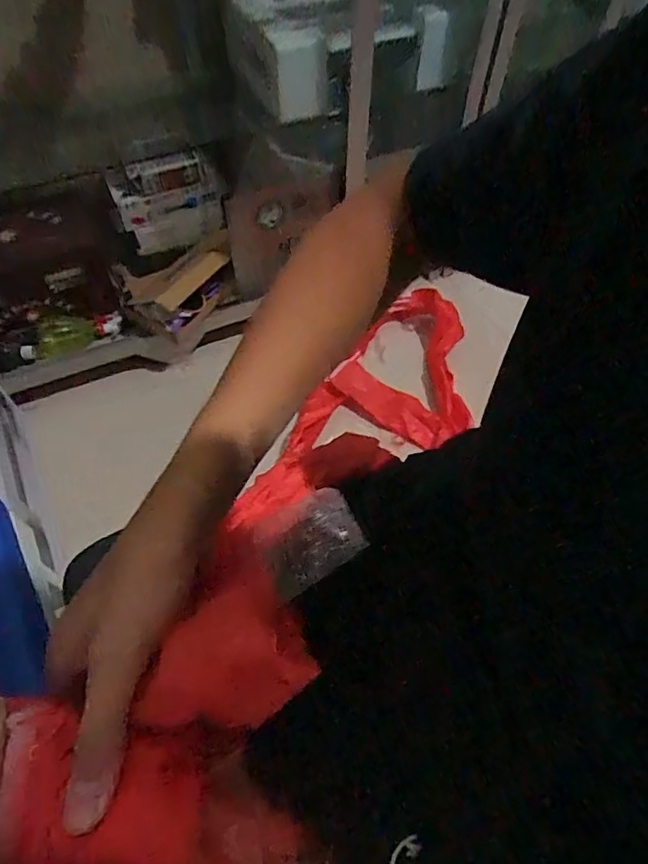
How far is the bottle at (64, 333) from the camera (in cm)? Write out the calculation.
Opposite edges: (20, 346), (122, 322)
True size ≈ 25.4 cm
Size in the image = √((122 − 20)² + (346 − 322)²) = 105 px
Focal length ≈ 530 px
Distance = focal length × true size ÷ size in the image = 530 × 25.4 ÷ 105 = 128.2 cm
